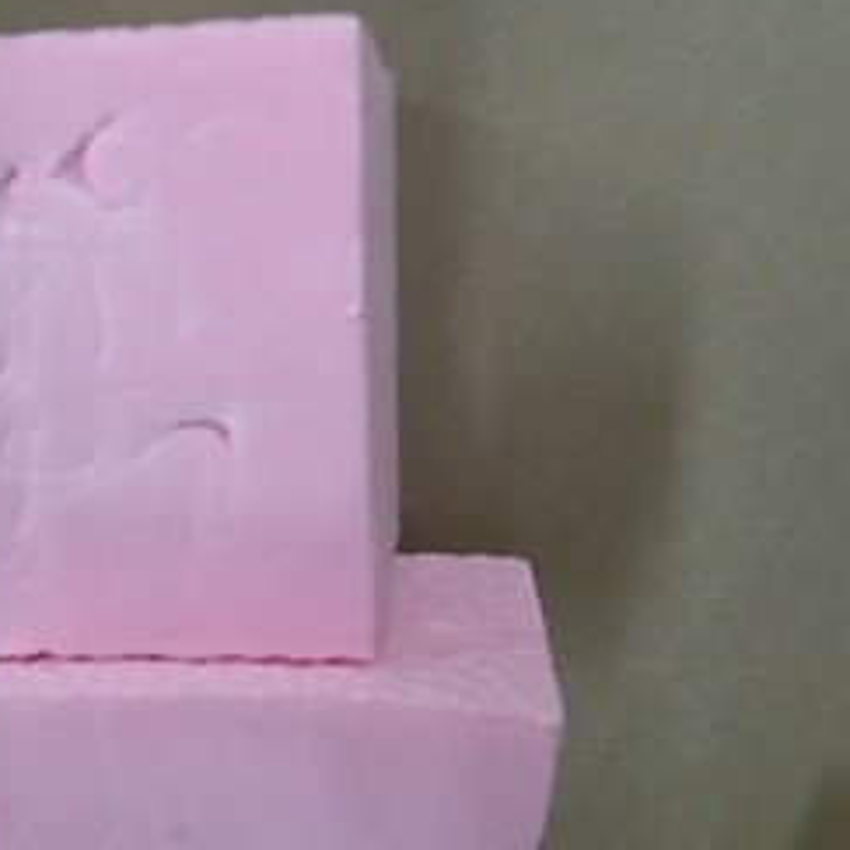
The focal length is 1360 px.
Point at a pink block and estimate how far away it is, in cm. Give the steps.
Pixel: (85, 264)
Opposite edges: (68, 34), (93, 656)
Size in the image = sqrt((93 - 68)**2 + (656 - 34)**2) = 623 px
Actual size ~ 6.0 cm
Distance = focal length * actual size / size in the image = 1360 * 6.0 / 623 = 13.1 cm
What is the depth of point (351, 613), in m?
0.13
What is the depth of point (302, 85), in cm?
12.3
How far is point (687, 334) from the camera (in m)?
0.19
